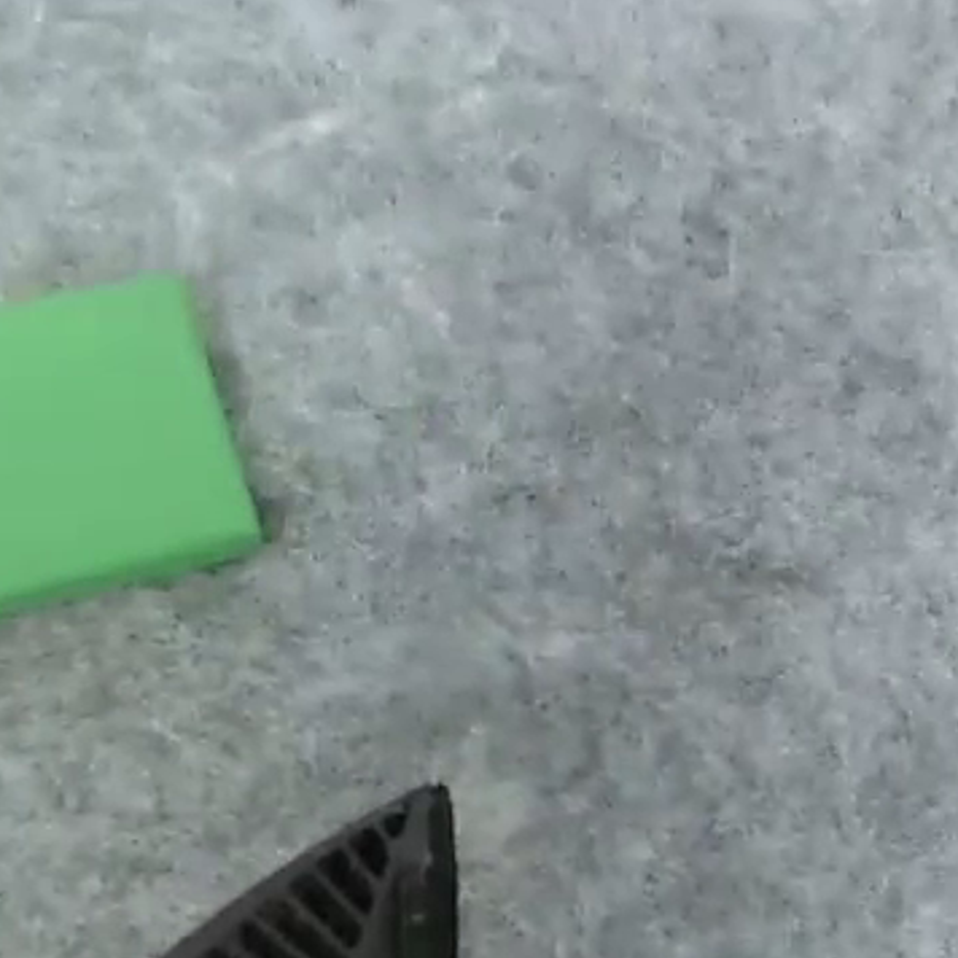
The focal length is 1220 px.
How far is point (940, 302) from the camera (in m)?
0.19
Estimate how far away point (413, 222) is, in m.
0.17
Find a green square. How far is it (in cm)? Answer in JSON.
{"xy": [71, 442], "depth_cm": 14.6}
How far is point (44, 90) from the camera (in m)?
0.16
